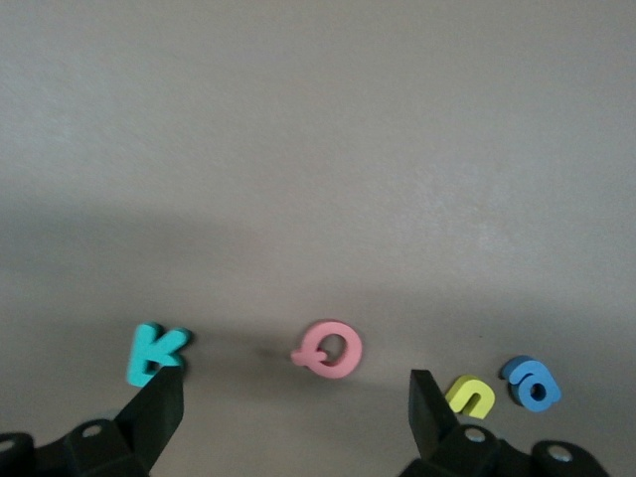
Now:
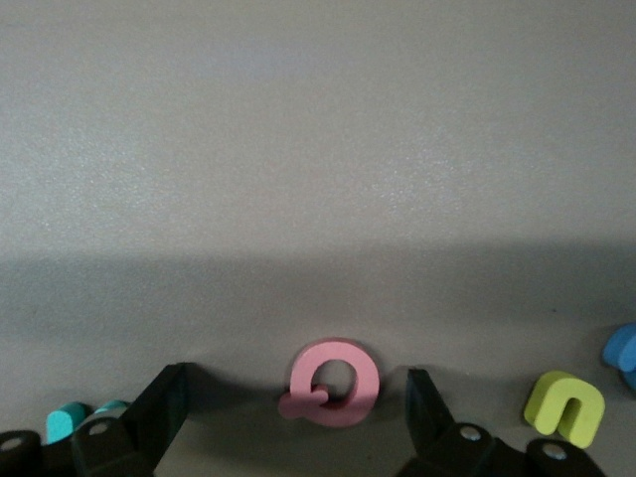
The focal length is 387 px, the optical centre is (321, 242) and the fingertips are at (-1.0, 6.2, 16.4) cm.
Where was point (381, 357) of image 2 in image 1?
[365, 339]
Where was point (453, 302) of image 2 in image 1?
[419, 316]
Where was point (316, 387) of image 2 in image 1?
[320, 349]
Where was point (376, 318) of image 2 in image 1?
[368, 314]
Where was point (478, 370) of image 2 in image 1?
[423, 363]
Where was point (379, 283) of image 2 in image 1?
[375, 293]
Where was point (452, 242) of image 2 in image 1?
[429, 278]
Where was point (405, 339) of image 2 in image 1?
[383, 332]
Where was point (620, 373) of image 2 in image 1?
[509, 384]
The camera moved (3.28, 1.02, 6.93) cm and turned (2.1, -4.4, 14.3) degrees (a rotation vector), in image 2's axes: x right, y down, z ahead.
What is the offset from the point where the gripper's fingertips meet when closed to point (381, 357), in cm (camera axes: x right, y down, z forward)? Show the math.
Same point in image 1: (365, 339)
Lens distortion: small
With the camera's turn undone = (365, 339) rotated by (-2.1, 4.4, -14.3) degrees = (421, 338)
Disparity in x = 421 - 381 = 40 px
Pixels from centre = 421 - 321 = 100 px
Depth = (focal length × move right - pixels from centre × move ahead) / disparity = (387 × 3.28 - 100 × 6.93) / 40 = (1269.36 - 693) / 40 = 576.36 / 40 = 14.4 cm
Right of the camera = (x - centre x) × depth / focal length = (381 - 321) × 14.4 / 387 = 2.2 cm
Down from the camera = (y - centre y) × depth / focal length = (357 - 242) × 14.4 / 387 = 4.3 cm
From the fingertips = (right, down, depth) - fingertips = (2.2, 4.3, 14.4) - (-1.0, 6.2, 16.4) = (3.2, -1.9, -2.0) cm
Between the fingers? no
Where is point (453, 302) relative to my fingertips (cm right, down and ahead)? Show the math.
Same point in image 1: (419, 316)
Lens distortion: small
With the camera's turn undone = (419, 316) rotated by (-2.1, 4.4, -14.3) degrees = (469, 301)
Disparity in x = 469 - 453 = 16 px
Pixels from centre = 469 - 321 = 148 px
Depth = (focal length × move right - pixels from centre × move ahead) / disparity = (387 × 3.28 - 148 × 6.93) / 16 = (1269.36 - 1025.64) / 16 = 243.72 / 16 = 15.2 cm
Right of the camera = (x - centre x) × depth / focal length = (453 - 321) × 15.2 / 387 = 5.2 cm
Down from the camera = (y - centre y) × depth / focal length = (302 - 242) × 15.2 / 387 = 2.4 cm
From the fingertips = (right, down, depth) - fingertips = (5.2, 2.4, 15.2) - (-1.0, 6.2, 16.4) = (6.2, -3.8, -1.2) cm
Between the fingers? no
